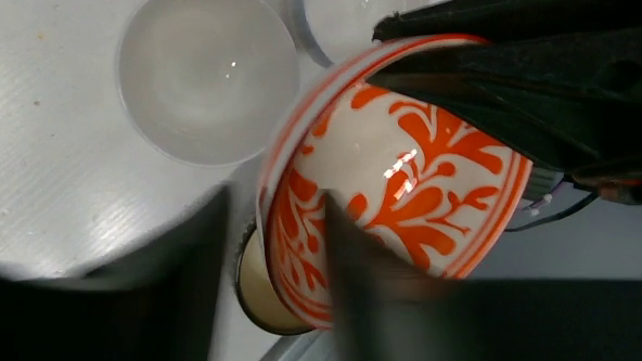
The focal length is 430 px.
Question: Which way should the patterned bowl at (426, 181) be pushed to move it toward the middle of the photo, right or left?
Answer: Left

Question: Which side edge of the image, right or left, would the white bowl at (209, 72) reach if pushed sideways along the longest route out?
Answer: Right

